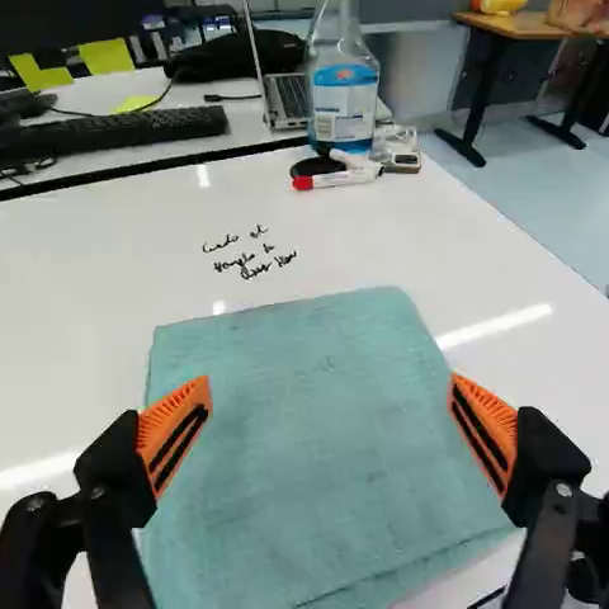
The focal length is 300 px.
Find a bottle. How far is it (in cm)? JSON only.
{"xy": [341, 66], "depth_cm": 41.7}
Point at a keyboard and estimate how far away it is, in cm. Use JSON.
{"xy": [8, 146], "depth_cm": 46.6}
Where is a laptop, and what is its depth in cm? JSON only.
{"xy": [284, 91], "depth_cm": 63.5}
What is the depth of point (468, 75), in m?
2.072
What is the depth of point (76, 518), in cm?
10.1
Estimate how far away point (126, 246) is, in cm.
36.5
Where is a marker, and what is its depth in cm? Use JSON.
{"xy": [353, 176], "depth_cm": 44.2}
